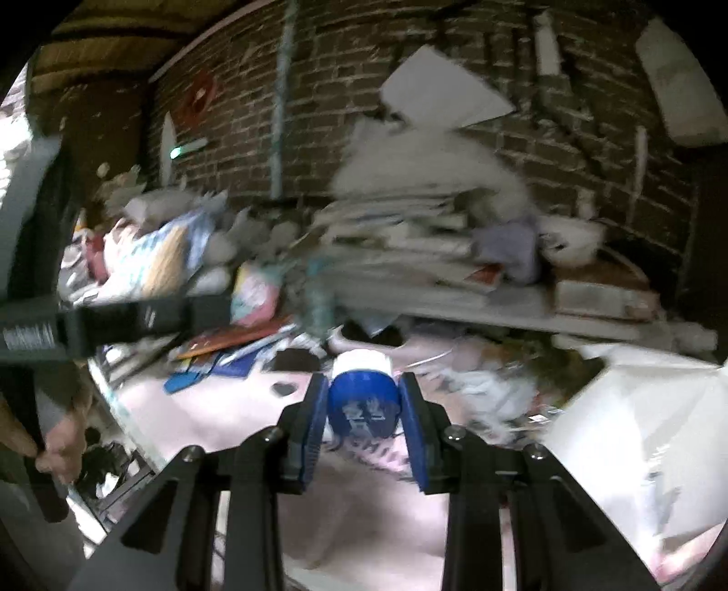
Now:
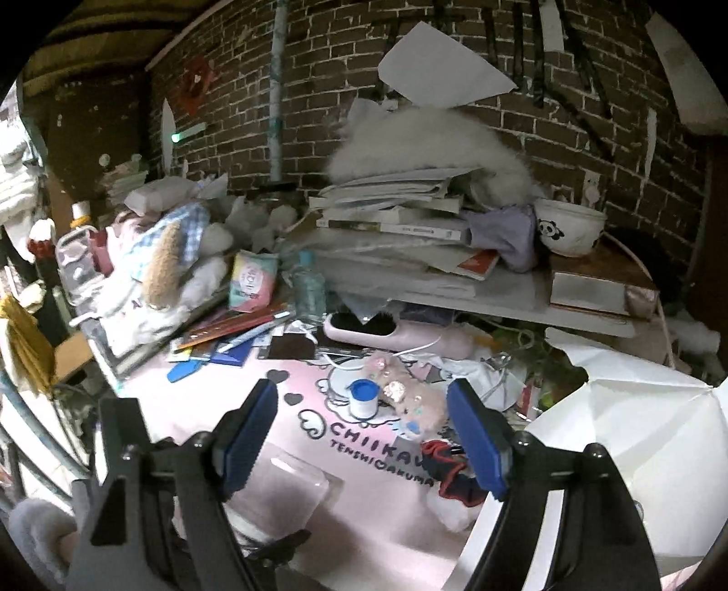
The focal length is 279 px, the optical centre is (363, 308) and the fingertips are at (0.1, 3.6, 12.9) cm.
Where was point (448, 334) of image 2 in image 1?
[458, 346]
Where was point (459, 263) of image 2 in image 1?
[466, 276]
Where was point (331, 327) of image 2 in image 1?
[339, 340]
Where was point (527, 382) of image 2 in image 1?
[537, 390]
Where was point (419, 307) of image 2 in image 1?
[427, 320]
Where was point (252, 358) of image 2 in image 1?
[256, 370]
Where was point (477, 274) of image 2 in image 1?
[486, 285]
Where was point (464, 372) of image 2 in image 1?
[476, 383]
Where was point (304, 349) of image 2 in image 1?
[310, 363]
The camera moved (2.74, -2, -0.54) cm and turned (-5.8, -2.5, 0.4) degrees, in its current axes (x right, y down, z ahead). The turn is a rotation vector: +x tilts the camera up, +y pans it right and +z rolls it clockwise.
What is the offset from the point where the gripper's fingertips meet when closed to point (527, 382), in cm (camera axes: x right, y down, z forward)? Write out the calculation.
In image 1: (537, 390)
Lens distortion: too large to triangulate
Depth ≈ 29.7 cm
Right of the camera ≈ 20.5 cm
Down from the camera ≈ 9.3 cm
Offset = (right, down, depth) - fingertips = (20.5, 9.3, 29.7) - (0.1, 3.6, 12.9) = (20.4, 5.7, 16.8) cm
If I closed now, would that point be between the fingertips? no
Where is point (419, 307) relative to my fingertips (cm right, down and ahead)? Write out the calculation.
In image 1: (427, 320)
Lens distortion: small
With the camera's turn undone = (427, 320) rotated by (5.8, 2.5, -0.4) degrees = (440, 291)
Shift in x = 440 - 419 = 21 px
Pixels from centre = 440 - 363 = 77 px
Depth = (focal length * move right - pixels from centre * move ahead) / shift = (279 * 2.74 - 77 * (-0.54)) / 21 = (764.46 - (-41.58)) / 21 = 806.04 / 21 = 38.4 cm
Right of the camera = (x - centre x) * depth / focal length = (419 - 363) * 38.4 / 279 = 7.7 cm
Down from the camera = (y - centre y) * depth / focal length = (307 - 308) * 38.4 / 279 = -0.1 cm
Offset = (right, down, depth) - fingertips = (7.7, -0.1, 38.4) - (0.1, 3.6, 12.9) = (7.6, -3.7, 25.5) cm
If I closed now, would that point be between the fingertips? no
